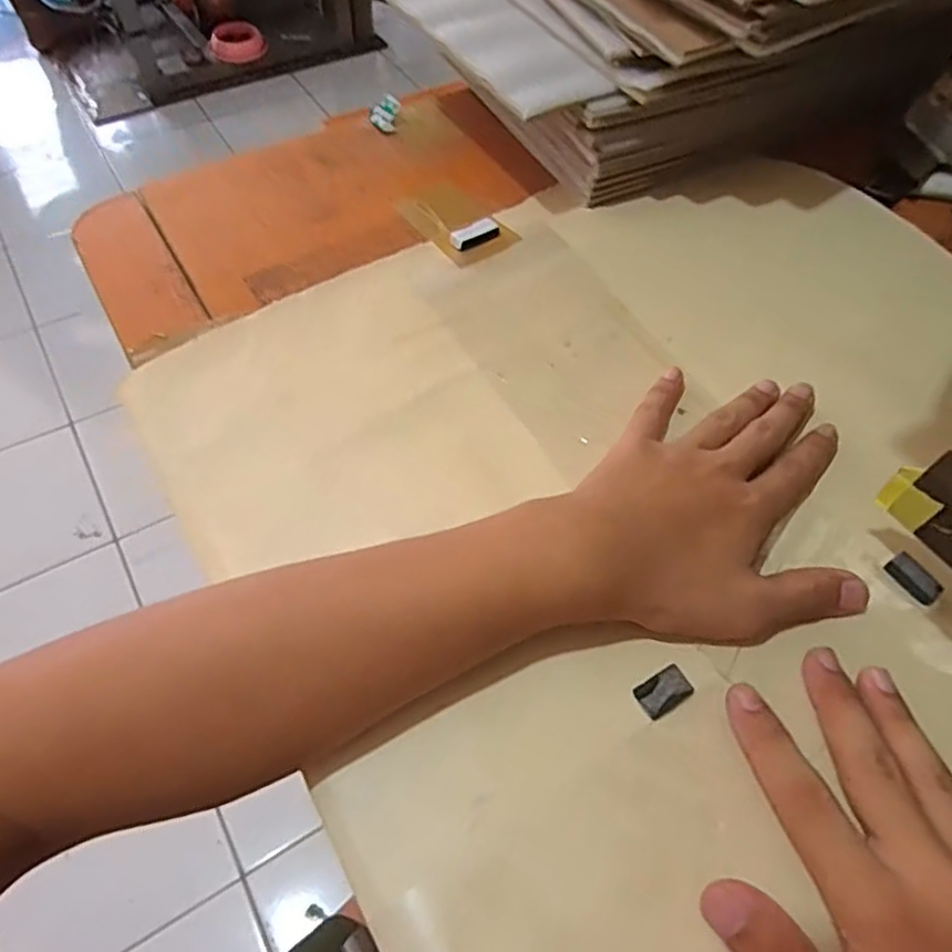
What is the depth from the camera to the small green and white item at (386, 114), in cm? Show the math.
Edges: (388, 93), (388, 134)
Actual size parallel to the image plane ≈ 3.1 cm
Size in pixels = 134 - 93 = 41 px
Focal length ≈ 690 px
Distance from the camera = focal length * actual size / size in pixels = 690 * 3.1 / 41 = 52.2 cm
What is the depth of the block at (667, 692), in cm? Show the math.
Edges: (640, 708), (686, 677)
Actual size parallel to the image plane ≈ 2.3 cm
Size in pixels = sqrt((686 - 640)^2 + (708 - 677)^2) = 55 px
Distance from the camera = focal length * actual size / size in pixels = 690 * 2.3 / 55 = 28.9 cm
